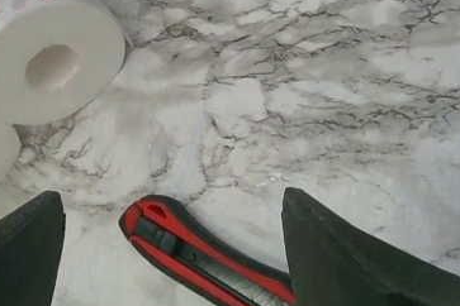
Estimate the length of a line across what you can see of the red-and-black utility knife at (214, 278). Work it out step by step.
Physical size ≈ 3.2 cm
Edges: (202, 296), (234, 249)
Size in pixels = sqrt((234 - 202)^2 + (296 - 249)^2) = 57 px
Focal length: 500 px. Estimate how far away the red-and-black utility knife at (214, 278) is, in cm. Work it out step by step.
Depth = focal length * physical size / size in pixels = 500 * 3.2 / 57 = 28.1 cm
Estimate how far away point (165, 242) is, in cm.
30.1
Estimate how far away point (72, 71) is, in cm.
36.6
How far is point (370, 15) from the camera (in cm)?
28.6
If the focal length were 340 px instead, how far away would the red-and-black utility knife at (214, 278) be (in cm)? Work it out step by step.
Depth = focal length * physical size / size in pixels = 340 * 3.2 / 57 = 19.1 cm
